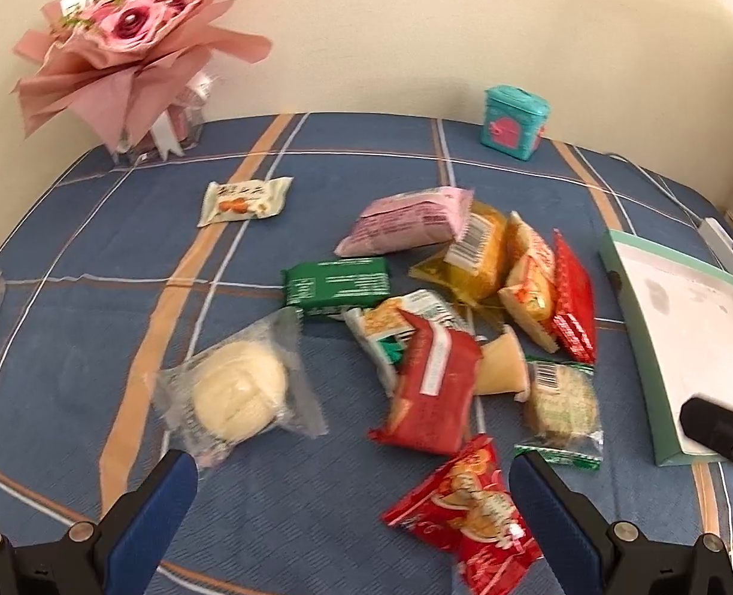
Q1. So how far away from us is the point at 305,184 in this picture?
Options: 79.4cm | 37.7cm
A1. 37.7cm

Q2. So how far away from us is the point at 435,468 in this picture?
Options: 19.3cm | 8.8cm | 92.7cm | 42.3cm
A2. 19.3cm

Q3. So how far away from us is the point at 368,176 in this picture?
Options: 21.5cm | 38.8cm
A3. 38.8cm

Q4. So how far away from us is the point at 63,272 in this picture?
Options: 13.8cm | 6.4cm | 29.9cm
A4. 29.9cm

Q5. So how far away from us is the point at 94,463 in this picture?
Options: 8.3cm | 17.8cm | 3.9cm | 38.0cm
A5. 17.8cm

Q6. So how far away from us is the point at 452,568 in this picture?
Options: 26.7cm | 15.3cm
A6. 15.3cm

